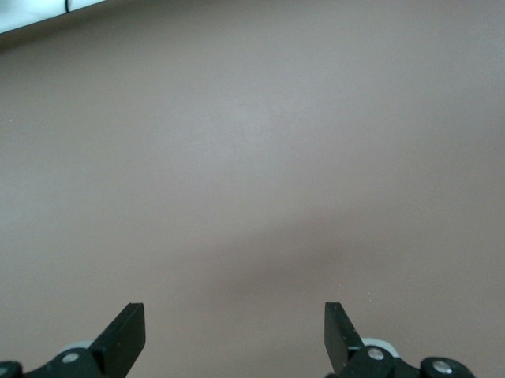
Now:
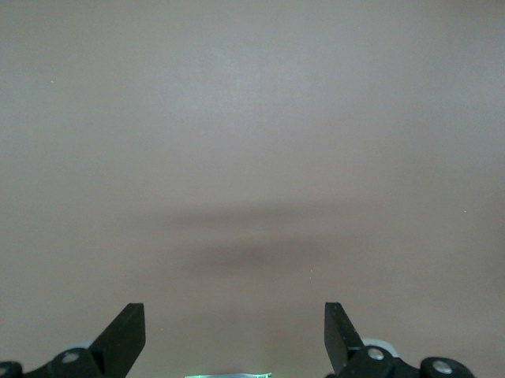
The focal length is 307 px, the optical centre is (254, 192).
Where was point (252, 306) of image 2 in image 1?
[315, 343]
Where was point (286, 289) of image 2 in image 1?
hidden
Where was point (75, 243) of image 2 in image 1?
hidden
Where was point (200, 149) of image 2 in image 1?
[229, 196]
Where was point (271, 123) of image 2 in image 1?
[291, 155]
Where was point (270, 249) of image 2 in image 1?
[319, 280]
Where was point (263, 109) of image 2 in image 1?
[280, 144]
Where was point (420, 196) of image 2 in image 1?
[461, 192]
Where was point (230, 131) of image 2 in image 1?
[254, 173]
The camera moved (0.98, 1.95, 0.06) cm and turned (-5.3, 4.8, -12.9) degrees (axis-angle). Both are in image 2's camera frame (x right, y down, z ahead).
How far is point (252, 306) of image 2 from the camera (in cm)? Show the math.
In image 1: (315, 343)
Lens distortion: small
Without the rotation = (315, 343) rotated by (5.3, -4.8, 12.9) degrees = (257, 315)
Parallax in y = 315 - 306 = 9 px, too small to triangulate
Estimated depth: about 64.9 cm
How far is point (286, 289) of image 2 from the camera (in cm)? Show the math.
In image 1: hidden, so can't triangulate
Estimated depth: about 64.4 cm
